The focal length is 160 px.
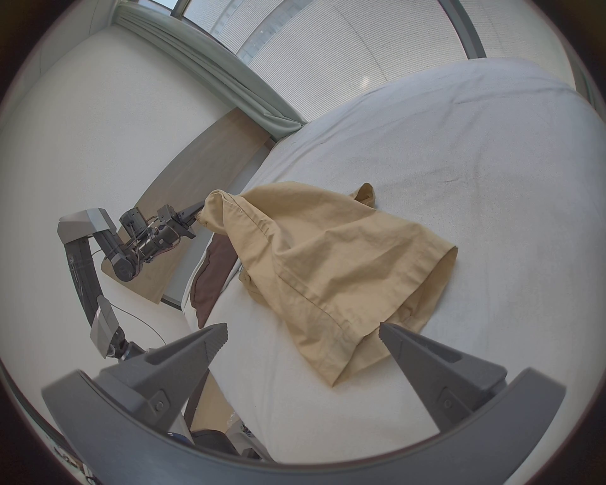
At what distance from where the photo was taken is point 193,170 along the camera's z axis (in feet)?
2.829

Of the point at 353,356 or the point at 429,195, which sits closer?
the point at 353,356

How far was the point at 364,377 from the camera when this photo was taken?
137 mm

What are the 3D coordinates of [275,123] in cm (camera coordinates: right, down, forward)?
(-20.5, -90.5, 106.7)

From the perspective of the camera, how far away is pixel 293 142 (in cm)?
89.5

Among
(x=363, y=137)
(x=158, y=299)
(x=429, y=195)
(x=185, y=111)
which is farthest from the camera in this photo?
(x=185, y=111)

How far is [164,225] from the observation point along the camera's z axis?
0.984 feet

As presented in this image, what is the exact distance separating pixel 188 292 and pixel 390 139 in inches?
39.91

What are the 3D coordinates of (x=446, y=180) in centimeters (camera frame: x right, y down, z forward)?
(21.3, -9.1, 18.2)

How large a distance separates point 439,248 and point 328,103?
4.369ft

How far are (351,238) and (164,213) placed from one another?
39.9 cm

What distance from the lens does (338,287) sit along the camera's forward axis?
0.174 m

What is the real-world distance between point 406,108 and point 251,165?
111.0 centimetres

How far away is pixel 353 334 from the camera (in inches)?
5.59

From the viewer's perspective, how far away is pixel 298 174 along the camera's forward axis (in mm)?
545

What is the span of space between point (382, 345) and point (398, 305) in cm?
4.1

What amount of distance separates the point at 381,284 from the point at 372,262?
0.025 metres

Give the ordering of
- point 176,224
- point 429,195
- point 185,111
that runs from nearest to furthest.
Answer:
point 429,195, point 176,224, point 185,111

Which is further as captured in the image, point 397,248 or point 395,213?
point 395,213

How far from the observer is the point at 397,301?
0.463ft

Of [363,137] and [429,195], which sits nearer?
[429,195]

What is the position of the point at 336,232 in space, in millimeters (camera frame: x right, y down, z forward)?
(41, -12, 194)

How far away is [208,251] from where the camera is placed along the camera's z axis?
590mm
